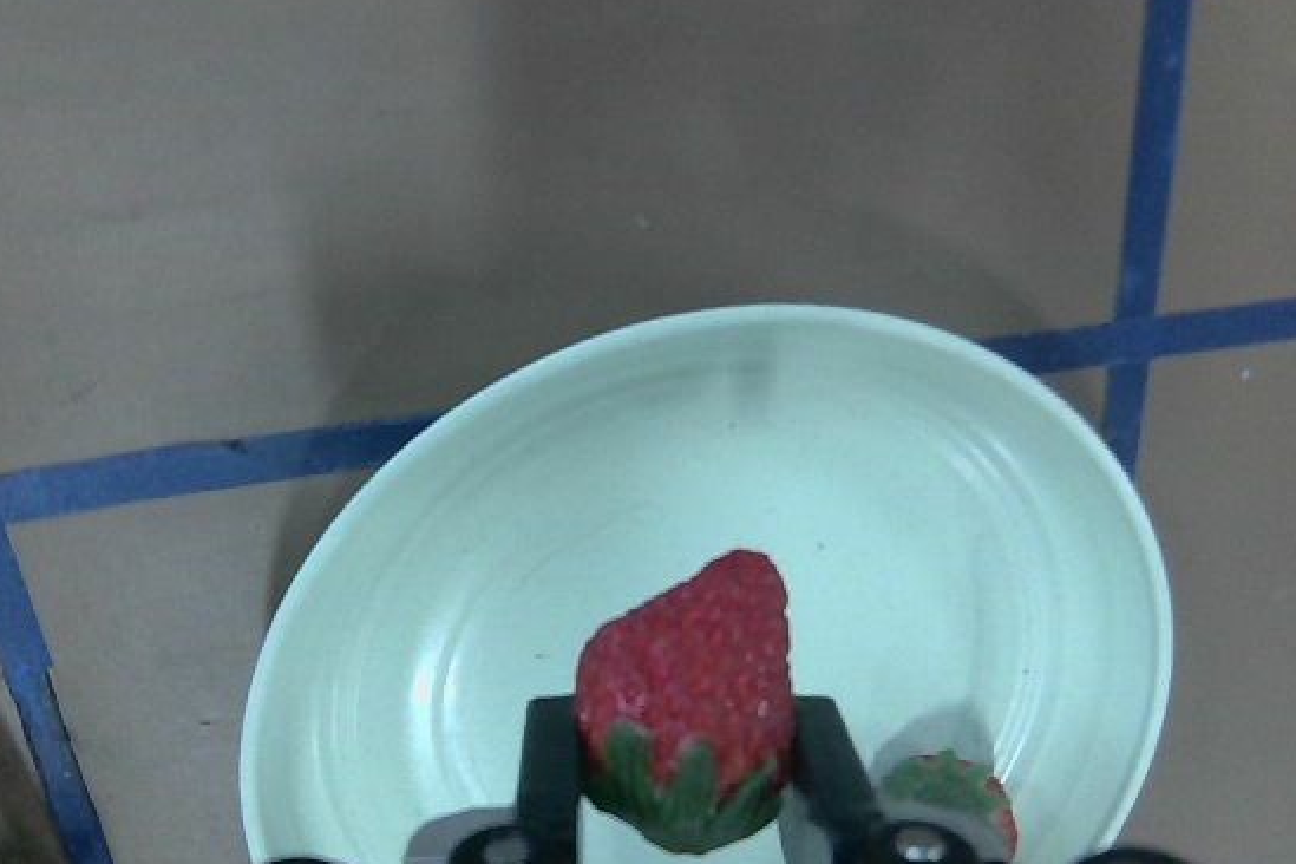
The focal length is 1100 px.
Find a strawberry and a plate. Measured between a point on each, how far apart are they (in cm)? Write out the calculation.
Strawberry: at (685, 683), depth ≈ 14.3 cm
Plate: at (957, 537), depth ≈ 23.7 cm
Offset in the image plane ≈ 6.7 cm
Depth offset = 23.7 - 14.3 = 9.4 cm
Total distance = √(offset in the image plane² + depth offset²) = √(6.7² + 9.4²) = 11.5 cm
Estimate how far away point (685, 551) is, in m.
0.230
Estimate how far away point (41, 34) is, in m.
0.177
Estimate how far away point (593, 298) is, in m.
0.210
